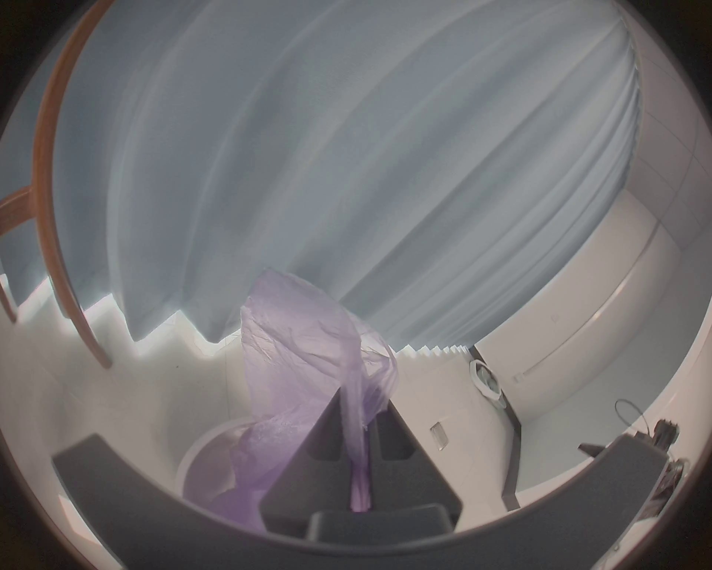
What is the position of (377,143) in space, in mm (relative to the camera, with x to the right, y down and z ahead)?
(36, -243, 280)

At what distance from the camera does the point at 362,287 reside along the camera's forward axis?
0.585 meters

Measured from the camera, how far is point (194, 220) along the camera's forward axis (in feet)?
0.899

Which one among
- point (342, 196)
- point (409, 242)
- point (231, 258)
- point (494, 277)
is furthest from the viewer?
point (494, 277)

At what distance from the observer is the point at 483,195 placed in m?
0.387

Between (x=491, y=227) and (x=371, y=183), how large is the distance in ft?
1.396

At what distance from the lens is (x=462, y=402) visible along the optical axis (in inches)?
42.03

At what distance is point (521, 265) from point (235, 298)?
3.709 feet

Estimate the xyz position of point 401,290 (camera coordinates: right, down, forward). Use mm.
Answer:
(128, 12, 536)

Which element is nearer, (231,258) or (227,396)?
(231,258)

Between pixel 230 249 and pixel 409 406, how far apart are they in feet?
2.950

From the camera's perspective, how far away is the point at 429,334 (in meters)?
0.997

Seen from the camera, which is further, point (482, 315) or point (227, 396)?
point (482, 315)

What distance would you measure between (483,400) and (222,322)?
1882mm

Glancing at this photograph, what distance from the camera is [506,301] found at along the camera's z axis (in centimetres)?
111.2

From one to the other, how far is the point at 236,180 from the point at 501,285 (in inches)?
44.33

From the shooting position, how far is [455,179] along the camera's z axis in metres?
0.268

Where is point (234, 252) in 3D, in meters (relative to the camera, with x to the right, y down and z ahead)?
(-0.192, -0.052, 0.271)

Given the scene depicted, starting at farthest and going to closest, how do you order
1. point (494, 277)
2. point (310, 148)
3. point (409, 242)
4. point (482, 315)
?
point (482, 315)
point (494, 277)
point (409, 242)
point (310, 148)

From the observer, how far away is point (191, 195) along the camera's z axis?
0.234 metres

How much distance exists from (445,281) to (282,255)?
1.719 ft

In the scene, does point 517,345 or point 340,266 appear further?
point 517,345

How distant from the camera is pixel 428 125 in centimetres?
25.6
